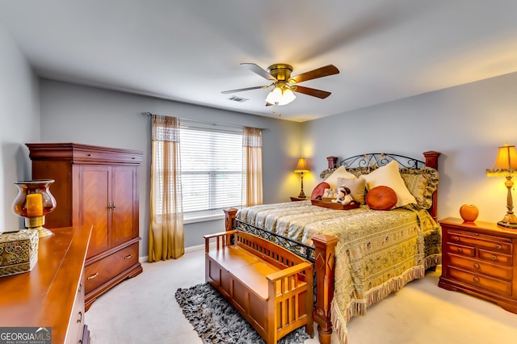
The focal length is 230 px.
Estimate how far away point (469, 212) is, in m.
2.637
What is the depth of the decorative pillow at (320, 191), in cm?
372.3
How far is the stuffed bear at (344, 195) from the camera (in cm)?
316.8
